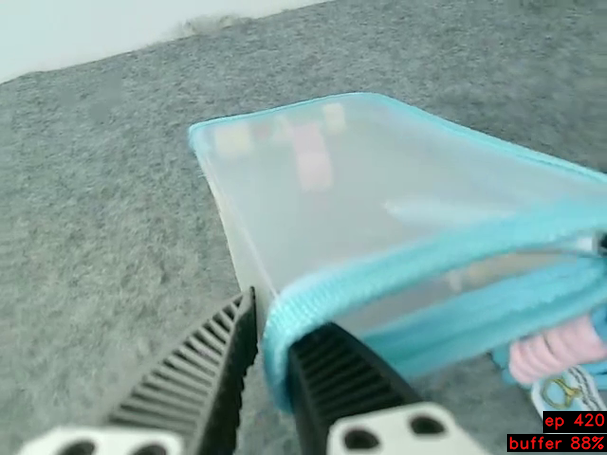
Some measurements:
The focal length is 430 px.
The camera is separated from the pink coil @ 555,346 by 144 mm.
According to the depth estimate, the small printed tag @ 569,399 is 156 mm from the camera.
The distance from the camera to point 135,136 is 269 mm.
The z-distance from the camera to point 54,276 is 218 mm.
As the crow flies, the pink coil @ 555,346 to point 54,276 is 224 mm.
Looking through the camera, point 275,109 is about 266 mm away.
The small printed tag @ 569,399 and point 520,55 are 212 mm apart.
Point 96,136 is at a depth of 273 mm.
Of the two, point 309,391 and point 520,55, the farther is point 520,55.
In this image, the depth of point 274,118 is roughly 259 mm.
